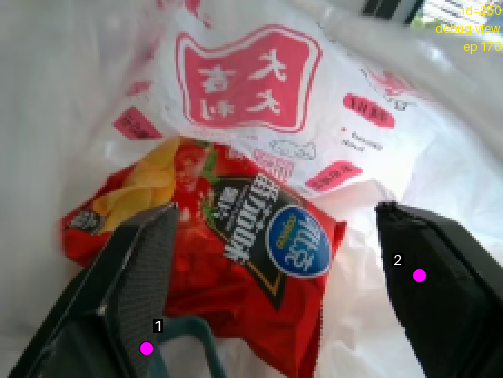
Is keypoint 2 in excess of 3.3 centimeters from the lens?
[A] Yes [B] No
A
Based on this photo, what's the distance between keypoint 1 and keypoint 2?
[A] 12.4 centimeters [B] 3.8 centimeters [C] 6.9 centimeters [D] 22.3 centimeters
C
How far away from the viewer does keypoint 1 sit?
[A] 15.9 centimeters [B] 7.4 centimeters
B
